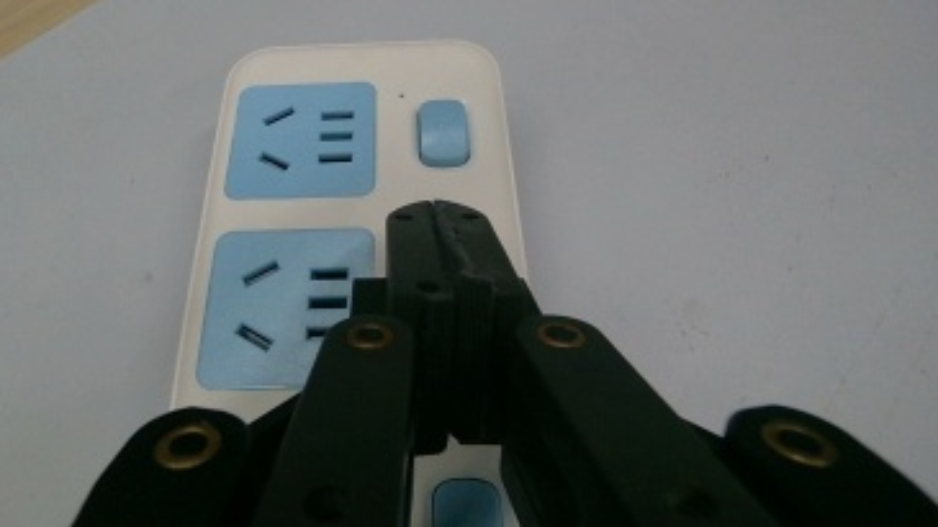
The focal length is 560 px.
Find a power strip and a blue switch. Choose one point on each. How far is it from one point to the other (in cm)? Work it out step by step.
Power strip: pixel (361, 132), depth: about 13.2 cm
Blue switch: pixel (443, 122), depth: about 13.1 cm
Offset across the image: about 1.9 cm
Depth offset = 13.2 - 13.1 = 0.1 cm
Distance = sqrt(offset across the image^2 + depth offset^2) = sqrt(1.9^2 + 0.1^2) = 1.9 cm
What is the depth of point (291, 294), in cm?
11.4
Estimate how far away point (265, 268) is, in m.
0.117
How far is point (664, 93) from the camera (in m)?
0.170
